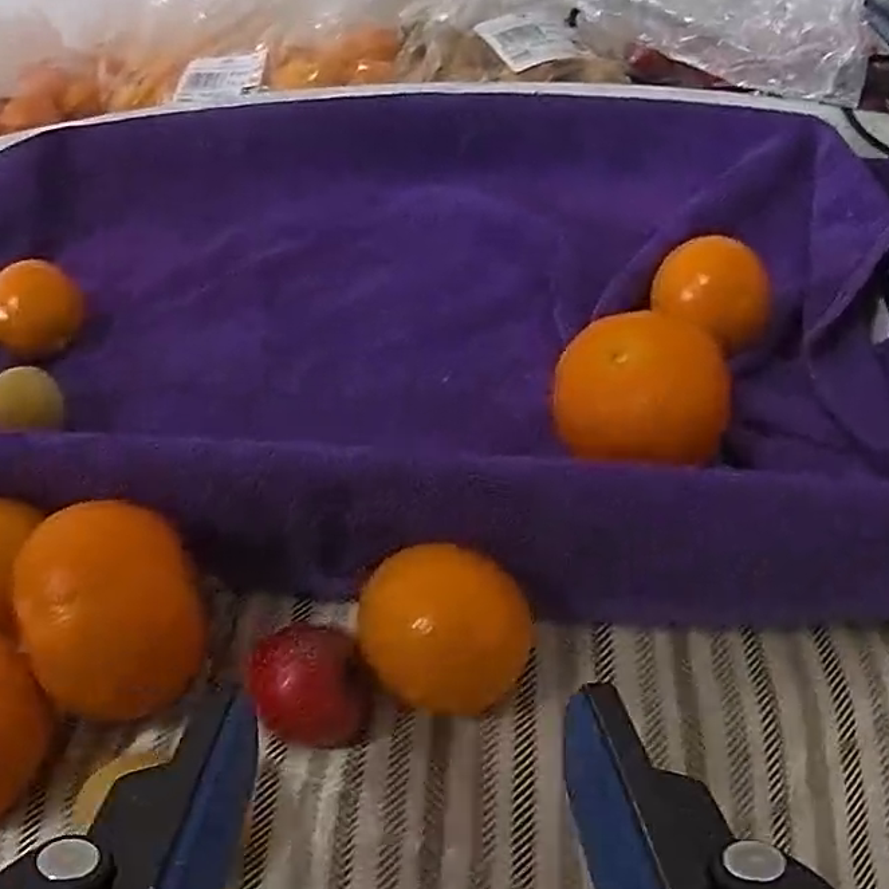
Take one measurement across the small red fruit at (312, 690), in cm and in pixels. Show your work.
Real size ≈ 2.5 cm
Edges: (283, 628), (340, 748)
Size in pixels = √((340 − 283)² + (748 − 628)²) = 133 px
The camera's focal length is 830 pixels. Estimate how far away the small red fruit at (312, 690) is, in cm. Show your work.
Depth = focal length × real size ÷ size in pixels = 830 × 2.5 ÷ 133 = 15.6 cm
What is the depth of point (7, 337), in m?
0.237
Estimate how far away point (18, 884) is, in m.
0.069
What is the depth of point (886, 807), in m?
0.128
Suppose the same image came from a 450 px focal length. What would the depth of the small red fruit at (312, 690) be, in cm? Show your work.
Depth = focal length × real size ÷ size in pixels = 450 × 2.5 ÷ 133 = 8.5 cm
